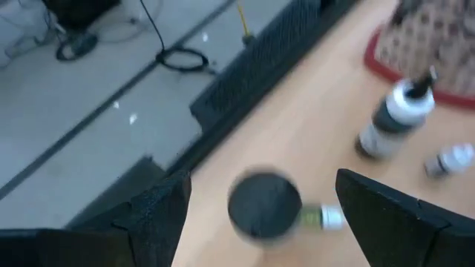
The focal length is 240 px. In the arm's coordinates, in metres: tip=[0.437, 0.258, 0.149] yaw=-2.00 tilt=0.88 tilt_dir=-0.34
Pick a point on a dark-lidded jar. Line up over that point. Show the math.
Dark-lidded jar: at (263, 206)
Where the gripper would land: (264, 199)
Error right in the picture ≈ 0.000 m
Error up in the picture ≈ -0.004 m
Picture right, in the arm's axes = (cos(yaw), sin(yaw)) = (cos(-2.00), sin(-2.00)) = (-0.416, -0.909)
Picture up, in the arm's axes = (-sin(yaw), cos(yaw)) = (0.909, -0.416)
Move = error right × picture right + error up × picture up = 0.000 × (-0.416, -0.909) + (-0.004) × (0.909, -0.416) = (-0.004, 0.002) m
New position = tip + move = (0.437, 0.258) + (-0.004, 0.002) = (0.433, 0.260) m
Distance to move = √((-0.004)² + 0.002²) = 0.004 m
Already lined up (within 0.02 m)? 0.004 < 0.02, so yes
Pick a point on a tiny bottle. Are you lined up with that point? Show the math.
Tiny bottle: at (326, 217)
Where the gripper would land: (264, 199)
Error right in the picture ≈ 0.056 m
Error up in the picture ≈ 0.006 m, ignoring height (the point only appears below the landing spot because of the viewpoint)
Picture right, in the arm's axes = (cos(yaw), sin(yaw)) = (cos(-2.00), sin(-2.00)) = (-0.416, -0.909)
Picture up, in the arm's axes = (-sin(yaw), cos(yaw)) = (0.909, -0.416)
Move = error right × picture right + error up × picture up = 0.056 × (-0.416, -0.909) + 0.006 × (0.909, -0.416) = (-0.018, -0.053) m
New position = tip + move = (0.437, 0.258) + (-0.018, -0.053) = (0.419, 0.205) m
Distance to move = √((-0.018)² + (-0.053)²) = 0.056 m
Lined up (within 0.02 m)? 0.056 ≥ 0.02, so no
